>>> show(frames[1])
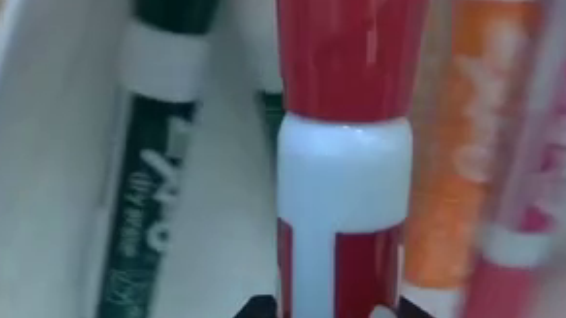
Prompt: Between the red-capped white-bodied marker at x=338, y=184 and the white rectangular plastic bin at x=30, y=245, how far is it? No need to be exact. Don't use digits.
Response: one hundred nine millimetres

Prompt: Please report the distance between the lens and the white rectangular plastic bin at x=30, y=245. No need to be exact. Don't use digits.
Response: one hundred fifty-six millimetres

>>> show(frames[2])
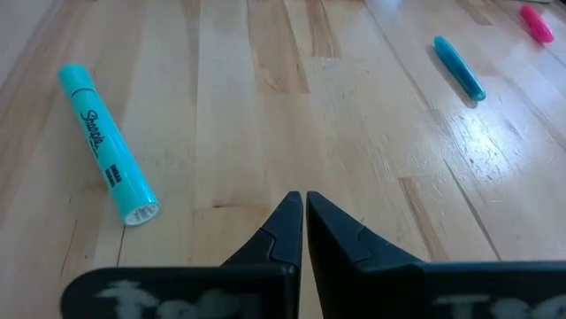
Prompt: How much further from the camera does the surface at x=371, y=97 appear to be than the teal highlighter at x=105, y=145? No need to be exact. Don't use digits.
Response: eighty-four millimetres

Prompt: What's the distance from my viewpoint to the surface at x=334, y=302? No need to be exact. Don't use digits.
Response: seventy-four millimetres

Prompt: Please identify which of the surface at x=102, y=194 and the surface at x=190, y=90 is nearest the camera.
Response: the surface at x=102, y=194

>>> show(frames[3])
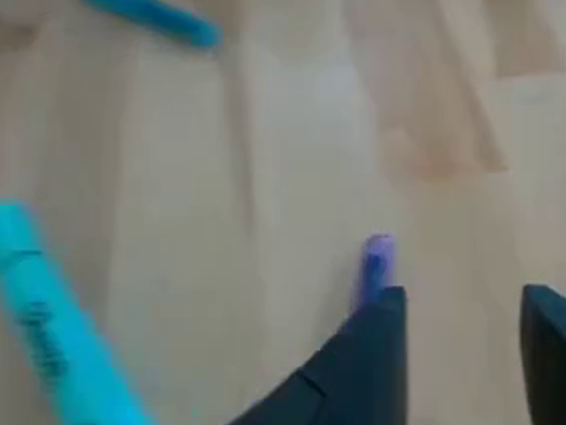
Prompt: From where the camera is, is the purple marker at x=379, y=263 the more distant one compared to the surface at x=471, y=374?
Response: yes

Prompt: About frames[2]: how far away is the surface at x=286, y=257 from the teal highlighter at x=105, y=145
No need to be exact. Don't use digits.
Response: one hundred thirty-eight millimetres

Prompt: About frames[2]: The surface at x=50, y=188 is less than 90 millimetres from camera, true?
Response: no

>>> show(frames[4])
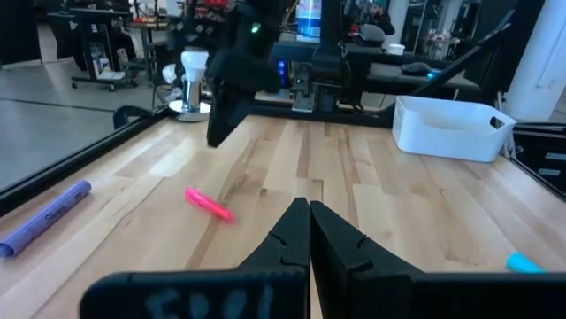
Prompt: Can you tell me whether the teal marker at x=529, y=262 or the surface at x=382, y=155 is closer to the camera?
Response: the teal marker at x=529, y=262

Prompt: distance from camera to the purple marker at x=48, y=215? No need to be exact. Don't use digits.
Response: three hundred one millimetres

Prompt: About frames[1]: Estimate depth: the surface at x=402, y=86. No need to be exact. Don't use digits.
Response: seventy-six millimetres

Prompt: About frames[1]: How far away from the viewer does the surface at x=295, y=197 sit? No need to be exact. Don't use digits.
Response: seventy-seven millimetres

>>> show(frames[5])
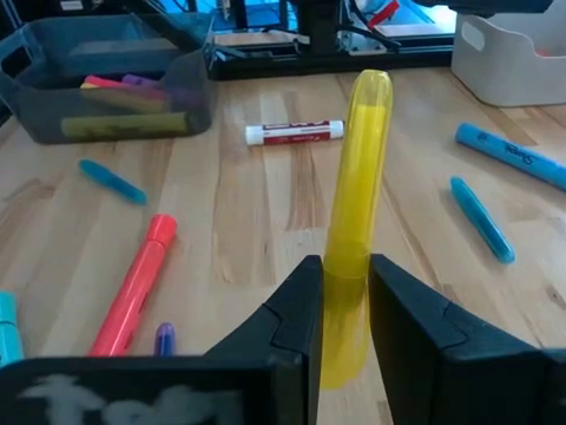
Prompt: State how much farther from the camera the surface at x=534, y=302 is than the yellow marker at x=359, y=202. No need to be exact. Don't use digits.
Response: one hundred twenty-five millimetres

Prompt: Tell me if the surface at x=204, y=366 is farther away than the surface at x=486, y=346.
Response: no

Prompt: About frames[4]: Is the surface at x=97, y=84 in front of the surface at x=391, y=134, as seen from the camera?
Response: no

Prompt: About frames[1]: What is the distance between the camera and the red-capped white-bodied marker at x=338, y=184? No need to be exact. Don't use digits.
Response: seventy-four millimetres

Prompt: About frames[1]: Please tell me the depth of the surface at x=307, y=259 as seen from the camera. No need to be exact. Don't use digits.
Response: seventy-seven millimetres

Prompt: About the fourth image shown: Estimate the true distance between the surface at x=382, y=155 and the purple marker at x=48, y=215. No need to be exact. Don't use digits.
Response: four hundred ninety millimetres

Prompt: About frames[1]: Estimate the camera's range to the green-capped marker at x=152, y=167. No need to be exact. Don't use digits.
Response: one hundred thirty-eight millimetres

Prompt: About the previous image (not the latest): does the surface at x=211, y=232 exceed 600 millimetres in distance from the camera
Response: no

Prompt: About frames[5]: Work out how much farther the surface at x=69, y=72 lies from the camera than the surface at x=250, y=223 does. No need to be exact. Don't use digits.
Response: one hundred seventy millimetres

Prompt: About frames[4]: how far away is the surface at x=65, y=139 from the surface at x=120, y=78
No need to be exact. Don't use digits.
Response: one thousand five hundred ninety-one millimetres

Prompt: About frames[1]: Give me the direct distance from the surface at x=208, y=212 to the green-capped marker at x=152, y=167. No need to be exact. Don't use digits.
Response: twenty-six millimetres

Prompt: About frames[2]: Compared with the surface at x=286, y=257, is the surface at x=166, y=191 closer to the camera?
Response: no

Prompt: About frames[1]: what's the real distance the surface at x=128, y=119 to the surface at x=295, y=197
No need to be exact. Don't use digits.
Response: sixty-nine millimetres

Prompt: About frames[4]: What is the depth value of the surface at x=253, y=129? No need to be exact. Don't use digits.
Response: six hundred one millimetres

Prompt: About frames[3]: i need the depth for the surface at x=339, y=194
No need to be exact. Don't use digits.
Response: two hundred twenty-four millimetres

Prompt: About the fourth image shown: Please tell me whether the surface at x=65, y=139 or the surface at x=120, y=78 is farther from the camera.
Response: the surface at x=120, y=78

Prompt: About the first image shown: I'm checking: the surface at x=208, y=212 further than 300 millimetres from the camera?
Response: no

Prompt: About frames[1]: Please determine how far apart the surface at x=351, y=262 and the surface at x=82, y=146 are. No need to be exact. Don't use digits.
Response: ninety-two millimetres

